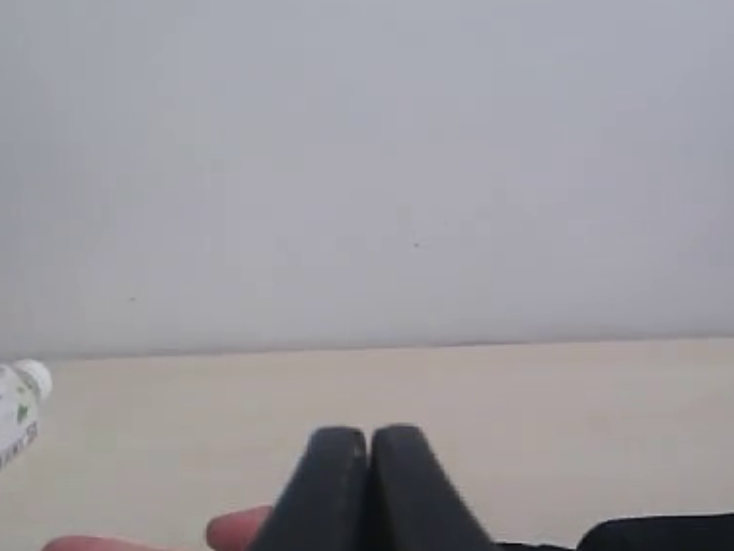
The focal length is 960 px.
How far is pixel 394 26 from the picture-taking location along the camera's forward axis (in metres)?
0.60

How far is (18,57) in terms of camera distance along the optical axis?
0.60 metres

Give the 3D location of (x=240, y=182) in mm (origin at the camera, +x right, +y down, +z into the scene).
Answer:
(-86, -63, 645)

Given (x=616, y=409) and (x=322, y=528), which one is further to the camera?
(x=616, y=409)

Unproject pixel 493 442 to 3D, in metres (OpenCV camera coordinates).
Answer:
(0.076, 0.101, 0.584)

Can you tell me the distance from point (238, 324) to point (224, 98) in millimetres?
166

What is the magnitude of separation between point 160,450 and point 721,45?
1.436ft

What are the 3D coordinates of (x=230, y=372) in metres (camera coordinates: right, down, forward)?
(-0.095, 0.068, 0.673)

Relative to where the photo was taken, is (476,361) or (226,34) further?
(476,361)

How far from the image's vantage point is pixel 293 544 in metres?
0.09

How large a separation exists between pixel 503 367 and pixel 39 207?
33.5 centimetres

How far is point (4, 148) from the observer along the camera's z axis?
0.63 metres

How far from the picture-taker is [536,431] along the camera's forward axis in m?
0.59

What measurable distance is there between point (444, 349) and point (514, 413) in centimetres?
9.8

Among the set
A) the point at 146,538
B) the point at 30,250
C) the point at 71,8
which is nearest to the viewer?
the point at 146,538

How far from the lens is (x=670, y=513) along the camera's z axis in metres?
0.52

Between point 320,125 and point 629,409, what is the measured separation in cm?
27.1

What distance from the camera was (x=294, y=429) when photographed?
0.60 m

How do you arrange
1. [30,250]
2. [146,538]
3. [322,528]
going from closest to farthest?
[322,528] → [146,538] → [30,250]

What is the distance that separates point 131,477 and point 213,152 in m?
0.21

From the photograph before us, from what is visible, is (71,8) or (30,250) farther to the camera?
(30,250)

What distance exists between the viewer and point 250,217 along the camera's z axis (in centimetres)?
65.6

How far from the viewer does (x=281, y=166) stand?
2.105 ft
